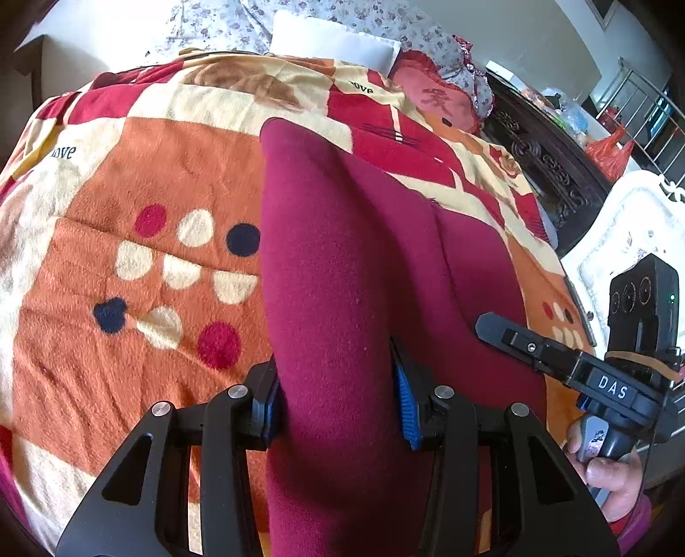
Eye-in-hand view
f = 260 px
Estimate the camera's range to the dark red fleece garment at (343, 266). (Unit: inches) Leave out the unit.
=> 4.0
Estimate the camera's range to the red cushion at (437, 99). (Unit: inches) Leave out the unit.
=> 27.3
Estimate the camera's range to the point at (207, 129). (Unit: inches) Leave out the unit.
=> 8.1
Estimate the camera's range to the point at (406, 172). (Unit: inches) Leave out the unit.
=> 10.5
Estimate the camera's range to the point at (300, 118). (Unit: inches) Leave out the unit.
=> 9.6
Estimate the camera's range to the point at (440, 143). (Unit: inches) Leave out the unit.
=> 17.2
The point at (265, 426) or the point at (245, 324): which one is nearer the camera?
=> point at (265, 426)
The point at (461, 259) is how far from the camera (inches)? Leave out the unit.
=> 6.0
